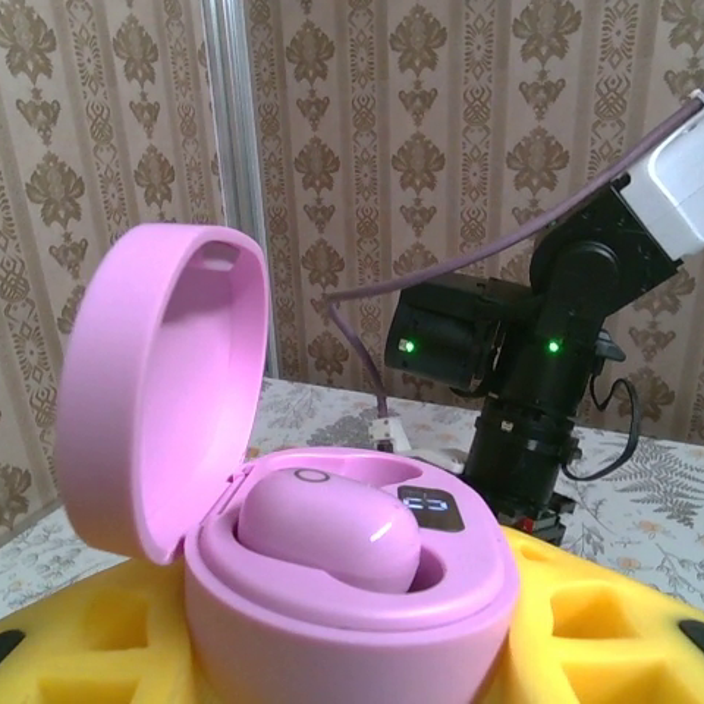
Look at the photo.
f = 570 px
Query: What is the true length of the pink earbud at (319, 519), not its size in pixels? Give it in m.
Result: 0.020 m.
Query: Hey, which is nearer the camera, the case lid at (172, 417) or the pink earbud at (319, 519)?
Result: The pink earbud.
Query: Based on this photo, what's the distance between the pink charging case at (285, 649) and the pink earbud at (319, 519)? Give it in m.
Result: 0.013 m.
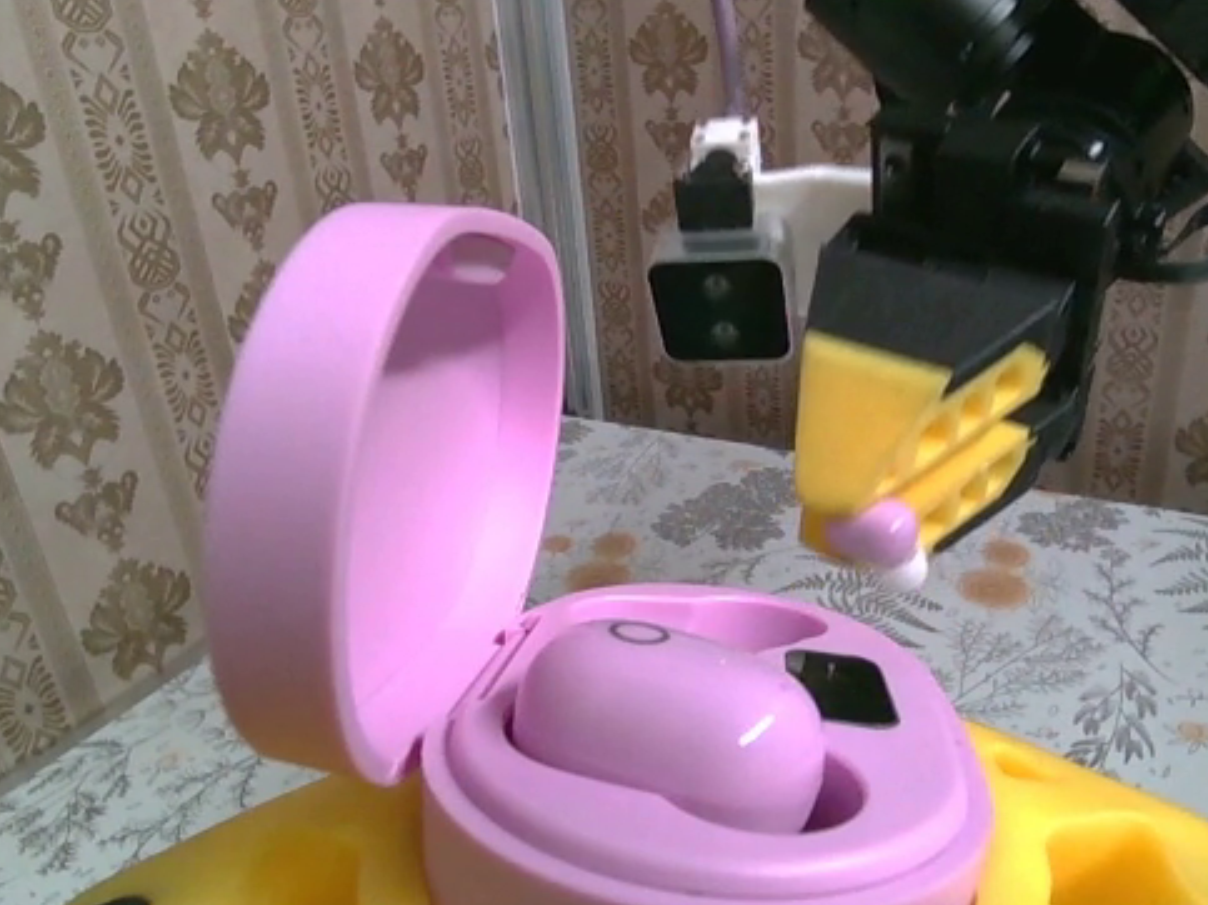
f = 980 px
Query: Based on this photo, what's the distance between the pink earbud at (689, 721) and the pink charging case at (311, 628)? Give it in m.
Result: 0.025 m.
